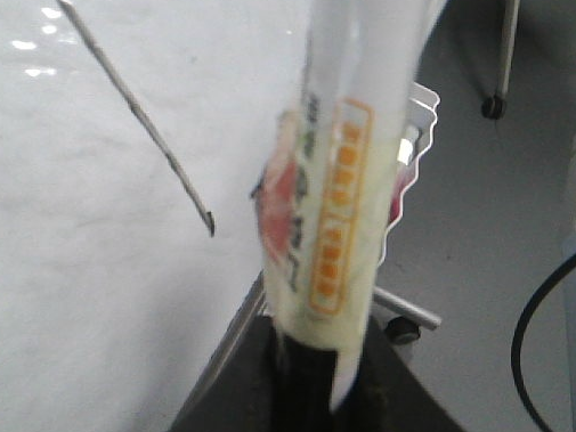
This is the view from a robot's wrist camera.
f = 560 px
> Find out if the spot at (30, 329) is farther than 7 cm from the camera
yes
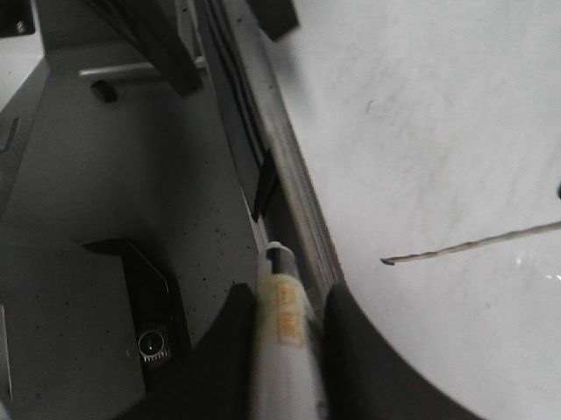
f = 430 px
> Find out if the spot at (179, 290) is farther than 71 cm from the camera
yes
